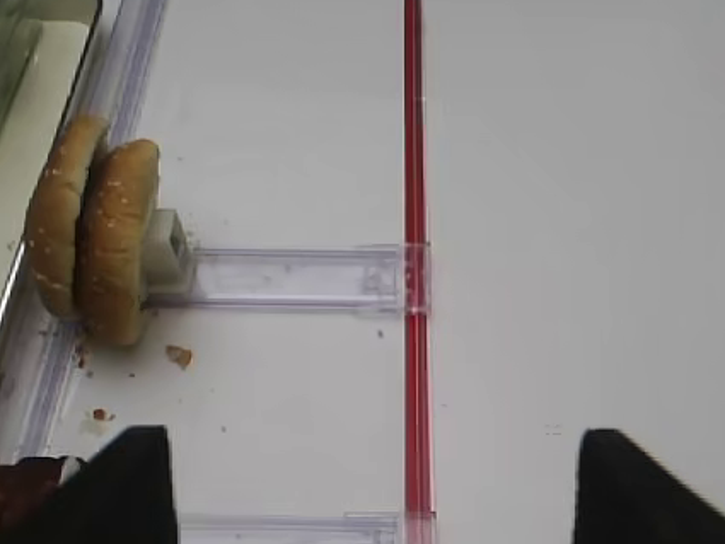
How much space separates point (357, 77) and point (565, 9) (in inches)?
5.79

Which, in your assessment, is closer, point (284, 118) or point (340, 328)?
point (340, 328)

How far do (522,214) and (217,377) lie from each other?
17.7 centimetres

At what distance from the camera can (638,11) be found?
0.530 m

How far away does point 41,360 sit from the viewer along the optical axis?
1.264ft

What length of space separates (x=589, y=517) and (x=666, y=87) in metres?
0.429

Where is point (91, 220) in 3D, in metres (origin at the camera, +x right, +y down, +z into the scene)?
(-0.109, -0.021, 0.337)

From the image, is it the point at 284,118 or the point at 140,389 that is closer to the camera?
the point at 140,389

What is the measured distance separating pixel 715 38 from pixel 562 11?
0.312ft

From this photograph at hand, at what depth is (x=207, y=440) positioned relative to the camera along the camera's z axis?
0.361m

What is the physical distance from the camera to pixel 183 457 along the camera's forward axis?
0.357 meters

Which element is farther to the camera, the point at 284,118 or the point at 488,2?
the point at 488,2

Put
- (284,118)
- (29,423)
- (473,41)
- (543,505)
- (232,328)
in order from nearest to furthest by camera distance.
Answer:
(543,505), (29,423), (232,328), (284,118), (473,41)

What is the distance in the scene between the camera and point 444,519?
34.0cm

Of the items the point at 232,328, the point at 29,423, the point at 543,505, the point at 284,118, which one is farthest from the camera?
the point at 284,118

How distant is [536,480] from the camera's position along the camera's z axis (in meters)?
0.349

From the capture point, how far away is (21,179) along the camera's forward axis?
44.8cm

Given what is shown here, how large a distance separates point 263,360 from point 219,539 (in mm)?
83

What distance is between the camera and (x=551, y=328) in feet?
1.289

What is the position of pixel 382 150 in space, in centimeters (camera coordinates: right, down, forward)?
(1.1, -6.7, 46.1)

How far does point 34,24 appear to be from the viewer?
51.1 centimetres

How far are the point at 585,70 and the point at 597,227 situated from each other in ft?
0.399

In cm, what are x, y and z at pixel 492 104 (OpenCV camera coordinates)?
(7.5, -9.7, 48.1)
